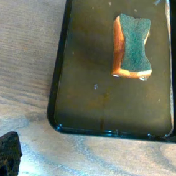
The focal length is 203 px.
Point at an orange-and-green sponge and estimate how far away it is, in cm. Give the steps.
Position in the image: (132, 47)
Edge pixels: (131, 77), (133, 17)
Size in pixels = √((133 − 131)² + (77 − 17)²) = 60 px
Actual size ≈ 9.2 cm
Depth = focal length × actual size / size in pixels = 203 × 9.2 / 60 = 31.1 cm
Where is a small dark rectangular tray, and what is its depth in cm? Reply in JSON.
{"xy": [62, 71], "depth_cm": 28.5}
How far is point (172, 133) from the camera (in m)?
0.290
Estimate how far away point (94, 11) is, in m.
0.327
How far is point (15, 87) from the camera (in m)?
0.270
